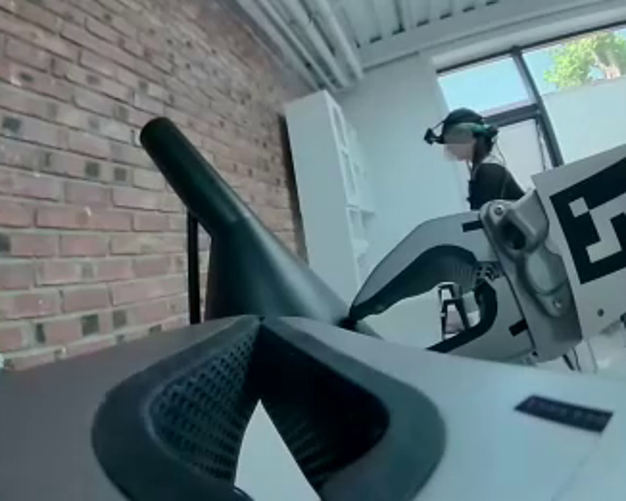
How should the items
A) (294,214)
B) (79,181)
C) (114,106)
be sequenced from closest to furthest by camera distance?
(79,181)
(114,106)
(294,214)

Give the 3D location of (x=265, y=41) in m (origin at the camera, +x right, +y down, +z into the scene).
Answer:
(-0.267, -1.364, 1.559)

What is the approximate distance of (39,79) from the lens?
1.207 ft

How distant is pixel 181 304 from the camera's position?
78.3cm

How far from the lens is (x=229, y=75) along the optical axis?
110.7cm

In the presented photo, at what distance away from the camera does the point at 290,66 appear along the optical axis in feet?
6.403

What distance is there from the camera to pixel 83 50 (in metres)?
0.454

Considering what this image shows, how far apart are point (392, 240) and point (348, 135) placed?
3.555 ft

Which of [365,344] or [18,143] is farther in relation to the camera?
[18,143]

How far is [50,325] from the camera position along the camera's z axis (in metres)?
0.437

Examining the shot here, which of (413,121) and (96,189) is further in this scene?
(413,121)

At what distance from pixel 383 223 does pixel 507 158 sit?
4.557 ft

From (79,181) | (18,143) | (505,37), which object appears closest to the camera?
(18,143)

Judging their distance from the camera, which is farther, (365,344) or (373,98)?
(373,98)

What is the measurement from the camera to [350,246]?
144.5 cm

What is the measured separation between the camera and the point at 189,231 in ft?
0.867

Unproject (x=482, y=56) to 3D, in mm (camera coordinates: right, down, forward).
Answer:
(1837, -1821, 2398)

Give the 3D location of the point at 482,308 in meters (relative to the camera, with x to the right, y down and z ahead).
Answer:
(0.107, 0.040, 0.182)

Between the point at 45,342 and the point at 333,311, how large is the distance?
0.567 meters

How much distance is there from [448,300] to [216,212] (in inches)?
73.17

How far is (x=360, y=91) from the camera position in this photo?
255.2 centimetres

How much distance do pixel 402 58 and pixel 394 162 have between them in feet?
3.476

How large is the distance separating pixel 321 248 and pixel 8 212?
1.282 m
